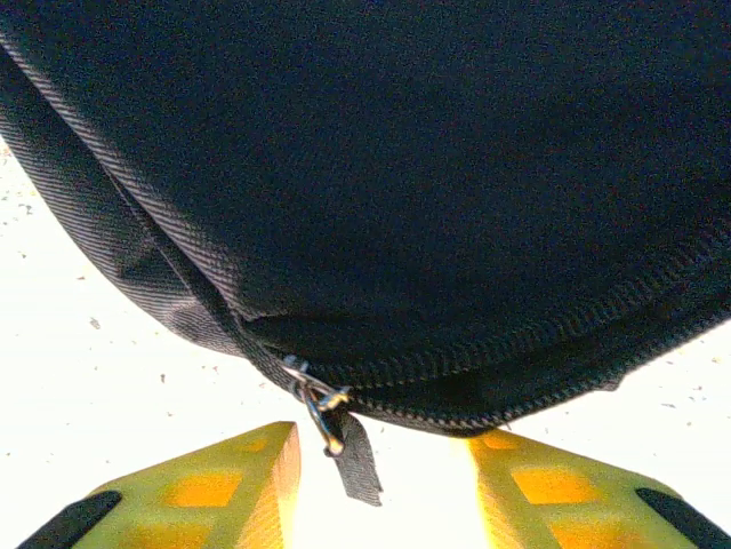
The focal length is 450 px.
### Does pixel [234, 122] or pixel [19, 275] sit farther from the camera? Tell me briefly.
Probably pixel [19, 275].

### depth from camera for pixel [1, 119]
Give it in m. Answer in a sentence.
I'd say 0.125 meters.

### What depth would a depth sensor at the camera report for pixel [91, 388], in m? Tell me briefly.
0.148 meters.

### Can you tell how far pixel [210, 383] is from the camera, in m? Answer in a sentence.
It's 0.148 meters away.

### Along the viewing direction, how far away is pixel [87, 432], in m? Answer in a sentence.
Pixel [87, 432] sits about 0.147 meters away.

